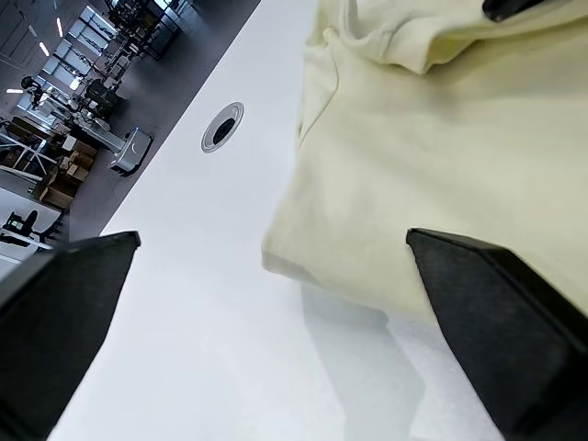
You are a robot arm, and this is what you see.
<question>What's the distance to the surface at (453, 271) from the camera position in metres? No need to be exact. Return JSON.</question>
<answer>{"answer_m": 0.07}</answer>
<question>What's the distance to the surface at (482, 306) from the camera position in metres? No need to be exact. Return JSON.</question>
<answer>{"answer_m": 0.06}</answer>
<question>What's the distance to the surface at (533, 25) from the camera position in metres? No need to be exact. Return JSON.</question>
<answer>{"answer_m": 0.11}</answer>
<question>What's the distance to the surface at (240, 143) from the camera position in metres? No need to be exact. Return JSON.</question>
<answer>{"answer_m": 0.25}</answer>
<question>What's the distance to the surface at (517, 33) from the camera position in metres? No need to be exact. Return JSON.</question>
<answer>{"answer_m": 0.11}</answer>
